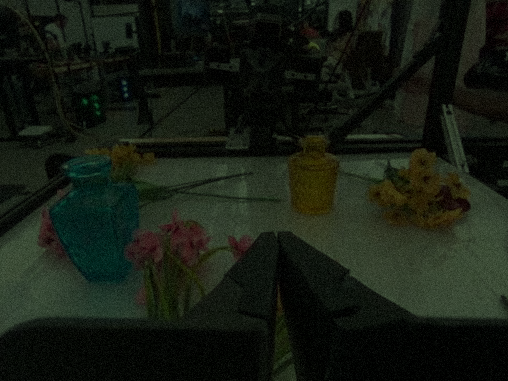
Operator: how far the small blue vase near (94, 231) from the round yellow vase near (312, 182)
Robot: Around 11.0 in
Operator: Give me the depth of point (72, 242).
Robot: Around 12.9 in
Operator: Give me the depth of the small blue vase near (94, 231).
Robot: Around 12.8 in
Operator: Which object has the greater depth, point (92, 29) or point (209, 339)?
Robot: Point (92, 29)
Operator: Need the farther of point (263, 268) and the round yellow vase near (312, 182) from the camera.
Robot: The round yellow vase near (312, 182)
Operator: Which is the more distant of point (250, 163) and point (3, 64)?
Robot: Point (3, 64)
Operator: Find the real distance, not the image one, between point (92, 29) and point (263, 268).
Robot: Around 230.4 in
